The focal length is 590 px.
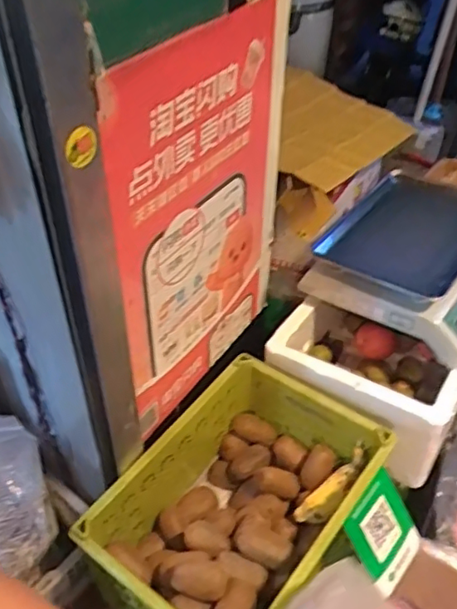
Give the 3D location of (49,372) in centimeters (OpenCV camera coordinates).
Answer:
(-25.9, 9.7, 84.2)

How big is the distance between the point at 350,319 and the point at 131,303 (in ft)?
2.063

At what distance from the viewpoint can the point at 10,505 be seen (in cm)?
77.7

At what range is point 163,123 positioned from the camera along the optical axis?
69.6cm

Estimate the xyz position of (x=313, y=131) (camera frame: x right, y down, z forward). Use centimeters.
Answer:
(19.5, -39.9, 137.0)

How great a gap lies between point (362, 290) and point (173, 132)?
19.45 inches

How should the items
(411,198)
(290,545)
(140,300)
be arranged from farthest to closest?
(411,198) → (290,545) → (140,300)

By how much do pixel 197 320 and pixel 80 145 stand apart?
1.726ft

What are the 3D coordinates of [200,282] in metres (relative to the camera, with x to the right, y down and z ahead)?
(-0.047, -0.036, 0.970)

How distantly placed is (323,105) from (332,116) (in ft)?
0.117

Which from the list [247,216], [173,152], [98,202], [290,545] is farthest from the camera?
[247,216]

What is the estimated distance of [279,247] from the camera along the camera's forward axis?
133.4 cm

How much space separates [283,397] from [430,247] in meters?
0.379

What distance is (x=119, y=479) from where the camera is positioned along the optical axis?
86.6 cm

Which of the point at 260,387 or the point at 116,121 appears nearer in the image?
the point at 116,121

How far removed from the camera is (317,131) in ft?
4.515

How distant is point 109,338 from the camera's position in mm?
709

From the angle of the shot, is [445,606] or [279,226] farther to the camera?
[279,226]

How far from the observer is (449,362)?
3.276 ft

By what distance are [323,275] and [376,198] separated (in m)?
0.202

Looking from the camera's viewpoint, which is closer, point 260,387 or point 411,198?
point 260,387

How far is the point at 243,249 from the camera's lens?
106.4 centimetres

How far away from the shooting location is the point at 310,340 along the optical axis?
1.190 meters
